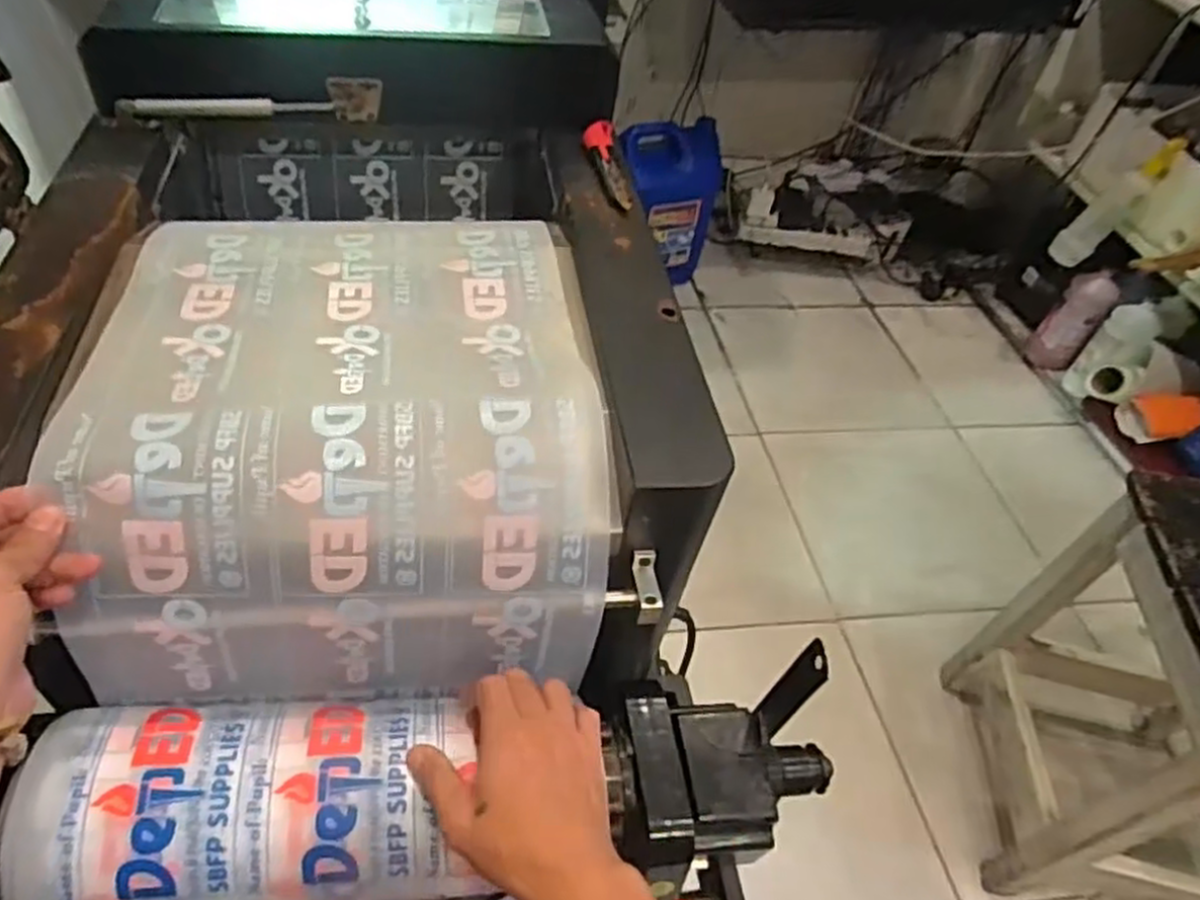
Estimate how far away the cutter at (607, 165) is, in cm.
69.7
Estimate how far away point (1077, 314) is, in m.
1.524
